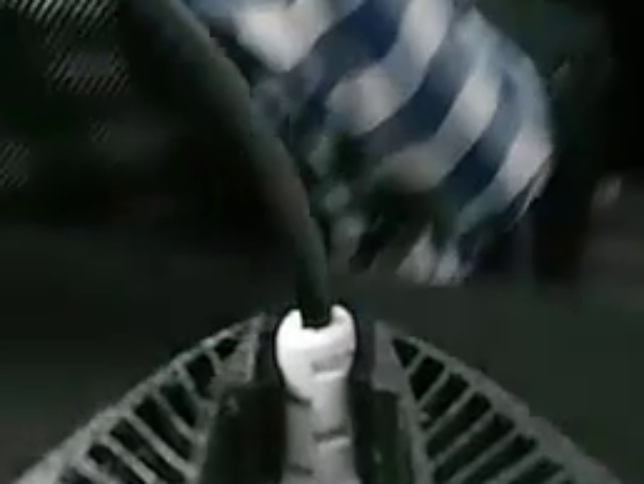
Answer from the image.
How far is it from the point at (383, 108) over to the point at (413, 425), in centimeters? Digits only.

48.5

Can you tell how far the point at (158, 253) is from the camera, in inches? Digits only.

19.8

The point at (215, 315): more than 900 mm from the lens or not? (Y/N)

N

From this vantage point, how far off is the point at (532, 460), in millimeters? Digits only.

103

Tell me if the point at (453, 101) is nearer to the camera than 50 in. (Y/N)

Y

